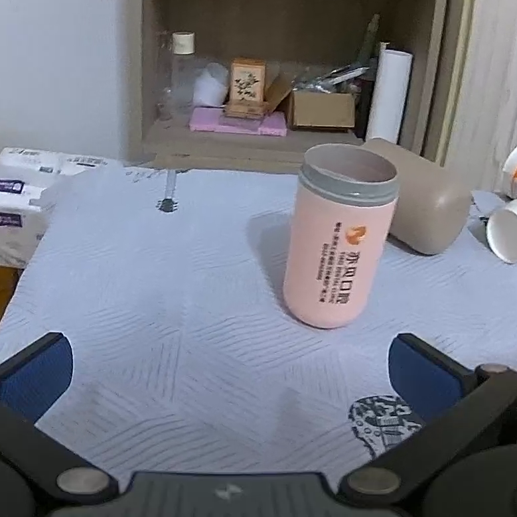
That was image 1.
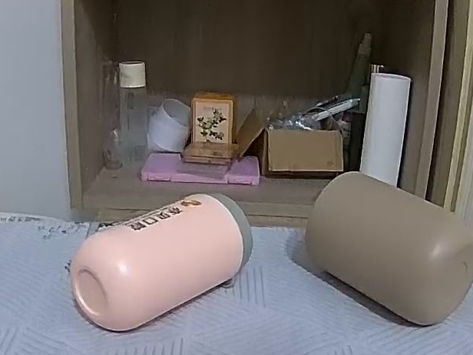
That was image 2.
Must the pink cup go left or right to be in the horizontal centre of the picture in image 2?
Right.
